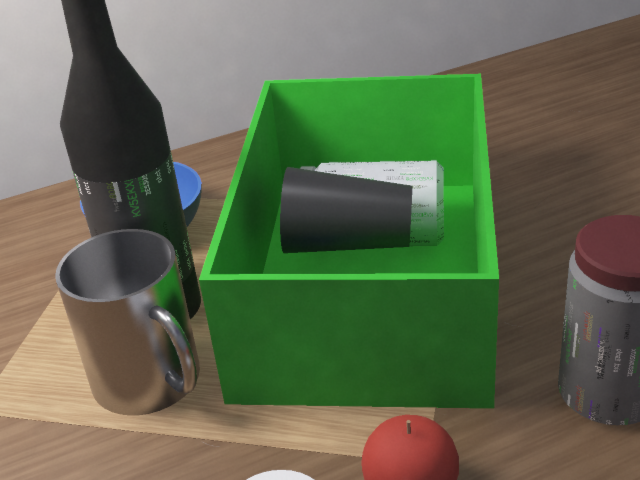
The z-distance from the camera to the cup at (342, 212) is 29 in.
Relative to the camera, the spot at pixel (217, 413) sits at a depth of 27 in.
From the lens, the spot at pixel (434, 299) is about 24 in away.
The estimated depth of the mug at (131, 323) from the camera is 25 in.
